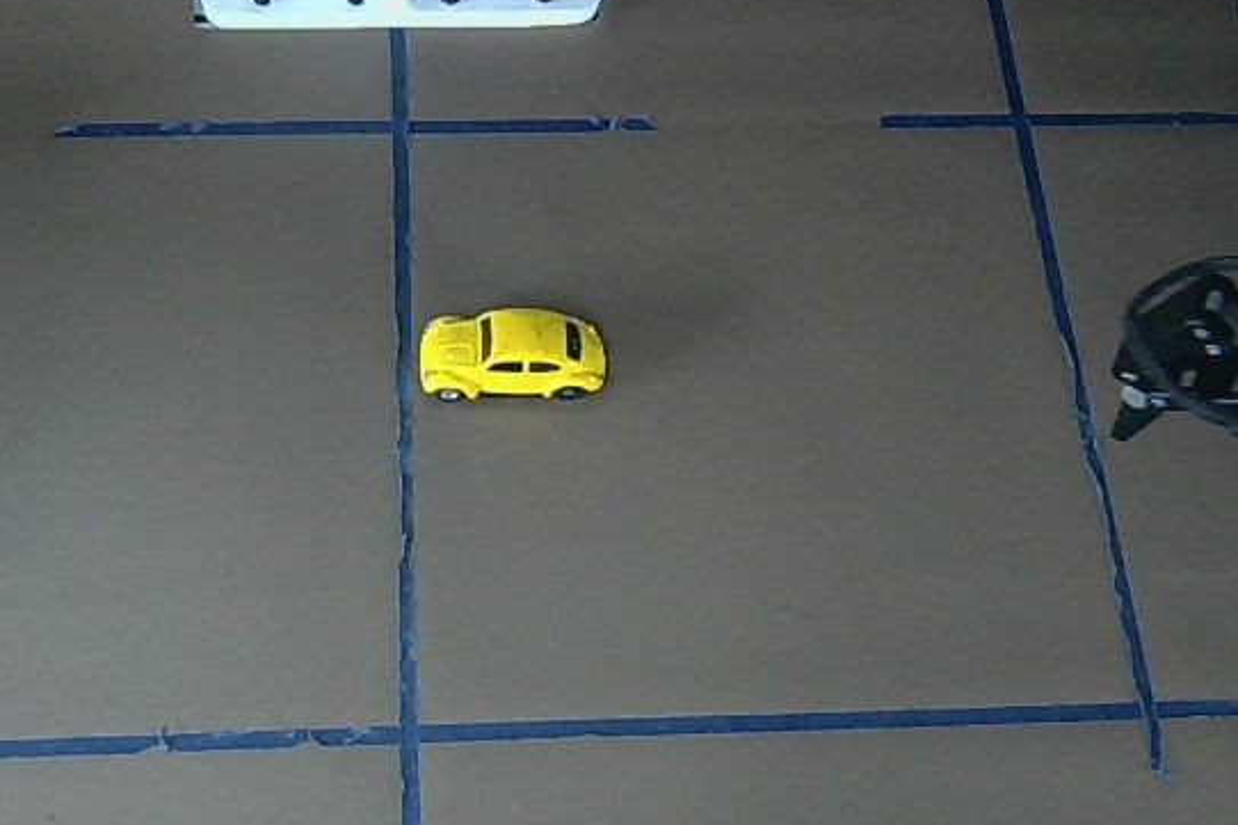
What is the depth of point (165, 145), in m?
0.977
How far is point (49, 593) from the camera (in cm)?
85.5
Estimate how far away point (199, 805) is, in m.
0.812
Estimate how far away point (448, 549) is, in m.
0.877
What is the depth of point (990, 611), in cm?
87.9
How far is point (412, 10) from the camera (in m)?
1.022
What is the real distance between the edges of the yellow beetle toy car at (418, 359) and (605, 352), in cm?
10.8
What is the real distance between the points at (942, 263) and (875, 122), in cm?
11.2
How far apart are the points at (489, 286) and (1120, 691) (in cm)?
42.8
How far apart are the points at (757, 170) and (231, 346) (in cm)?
34.8
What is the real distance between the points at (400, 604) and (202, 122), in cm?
35.2
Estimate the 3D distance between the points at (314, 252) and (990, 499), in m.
0.427
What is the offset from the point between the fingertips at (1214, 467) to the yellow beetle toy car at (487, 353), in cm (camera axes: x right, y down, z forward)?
-33.9, -7.3, 16.8
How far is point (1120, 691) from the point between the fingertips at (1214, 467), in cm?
17.7
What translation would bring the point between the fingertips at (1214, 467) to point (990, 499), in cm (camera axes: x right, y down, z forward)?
-5.0, 1.0, 17.9
